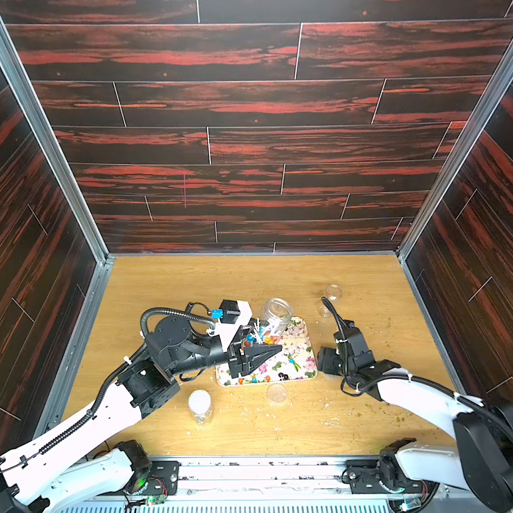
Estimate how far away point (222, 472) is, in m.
0.776
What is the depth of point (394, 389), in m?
0.584
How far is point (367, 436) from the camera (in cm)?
81.6
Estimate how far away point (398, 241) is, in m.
1.217
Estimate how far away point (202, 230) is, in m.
1.153
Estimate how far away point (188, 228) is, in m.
1.149
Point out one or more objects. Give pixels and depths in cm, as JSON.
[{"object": "jar with white lid", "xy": [199, 400], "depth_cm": 76.2}]
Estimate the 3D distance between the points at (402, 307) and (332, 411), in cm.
46.1
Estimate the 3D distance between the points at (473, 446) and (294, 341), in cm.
56.9
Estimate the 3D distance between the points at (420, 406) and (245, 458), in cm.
45.4
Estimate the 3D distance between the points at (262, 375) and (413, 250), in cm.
78.5
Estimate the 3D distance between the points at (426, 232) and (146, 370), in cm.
106.0
